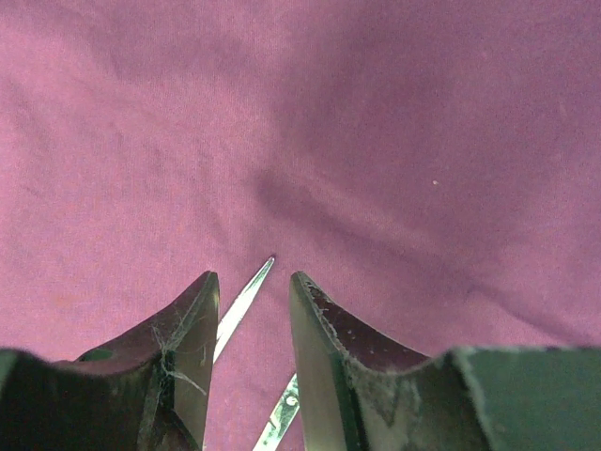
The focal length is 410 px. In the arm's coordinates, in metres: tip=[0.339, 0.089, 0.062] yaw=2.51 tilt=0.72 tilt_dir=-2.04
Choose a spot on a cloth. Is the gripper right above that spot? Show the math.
Cloth: pixel (396, 141)
Where the gripper would land: (270, 247)
Gap right in the image: about 0.058 m
Gap up in the image: about 0.051 m
Image right, in the arm's axes = (cos(yaw), sin(yaw)) = (cos(2.51), sin(2.51)) = (-0.807, 0.590)
Image up, in the arm's axes = (-sin(yaw), cos(yaw)) = (-0.590, -0.807)
Move = gap right * image right + gap up * image up = 0.058 * (-0.807, 0.590) + 0.051 * (-0.590, -0.807) = (-0.077, -0.007) m
New position = tip + move = (0.339, 0.089) + (-0.077, -0.007) = (0.262, 0.082) m
Length of the move = sqrt((-0.077)^2 + (-0.007)^2) = 0.077 m
Lined up (within 0.02 m)? 0.077 >= 0.02, so no
